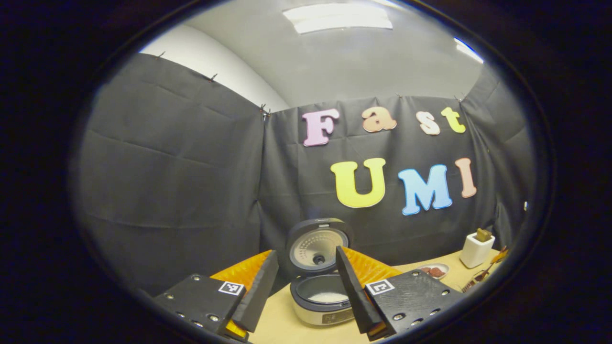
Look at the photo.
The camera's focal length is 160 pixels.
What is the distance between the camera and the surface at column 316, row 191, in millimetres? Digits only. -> 970
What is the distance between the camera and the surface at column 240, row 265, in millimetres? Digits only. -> 106
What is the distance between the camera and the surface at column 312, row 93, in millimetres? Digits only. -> 2707
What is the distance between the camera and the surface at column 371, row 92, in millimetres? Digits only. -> 2413
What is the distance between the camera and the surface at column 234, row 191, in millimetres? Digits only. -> 891
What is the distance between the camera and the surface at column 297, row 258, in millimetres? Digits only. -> 452
